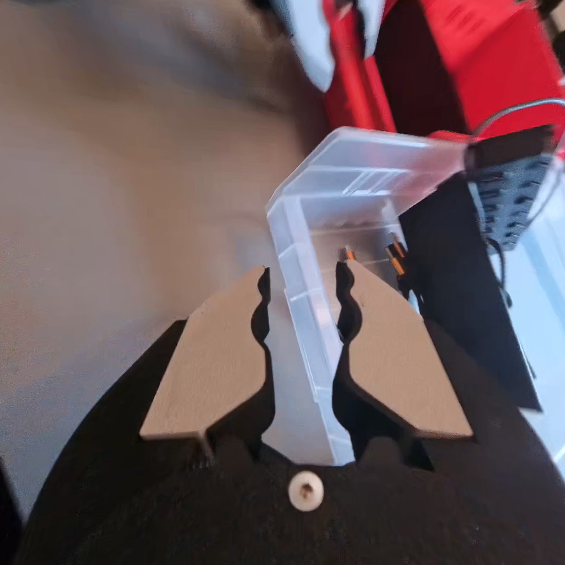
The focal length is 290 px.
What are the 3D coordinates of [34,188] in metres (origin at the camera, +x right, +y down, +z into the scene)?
(-0.145, -0.056, 0.189)

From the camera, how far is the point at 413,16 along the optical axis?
0.922 ft

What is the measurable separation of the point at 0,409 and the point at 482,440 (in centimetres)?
21.1

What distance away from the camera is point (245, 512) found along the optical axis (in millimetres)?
47

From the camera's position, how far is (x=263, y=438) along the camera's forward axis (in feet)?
0.655

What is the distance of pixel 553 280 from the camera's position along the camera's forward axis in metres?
0.386

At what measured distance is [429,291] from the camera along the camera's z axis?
0.265m

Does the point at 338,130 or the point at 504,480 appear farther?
the point at 338,130

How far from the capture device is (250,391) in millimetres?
71

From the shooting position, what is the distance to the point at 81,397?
171mm

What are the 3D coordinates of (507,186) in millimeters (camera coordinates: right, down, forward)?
(165, -69, 198)

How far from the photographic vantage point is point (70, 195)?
0.195m

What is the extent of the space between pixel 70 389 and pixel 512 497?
20.0cm

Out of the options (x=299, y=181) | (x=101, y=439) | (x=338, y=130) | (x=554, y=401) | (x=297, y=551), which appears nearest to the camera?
(x=297, y=551)

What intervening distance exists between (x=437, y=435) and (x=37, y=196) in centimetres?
23.4

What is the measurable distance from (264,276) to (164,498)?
0.264 ft

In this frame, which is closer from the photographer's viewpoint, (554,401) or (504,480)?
(504,480)

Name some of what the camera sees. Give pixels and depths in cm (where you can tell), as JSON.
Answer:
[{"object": "red bin", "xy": [485, 53], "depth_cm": 37.4}, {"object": "black divider", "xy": [459, 278], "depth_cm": 23.6}, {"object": "clear plastic bin", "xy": [353, 150]}, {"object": "black USB hub", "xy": [504, 195], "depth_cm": 20.8}]
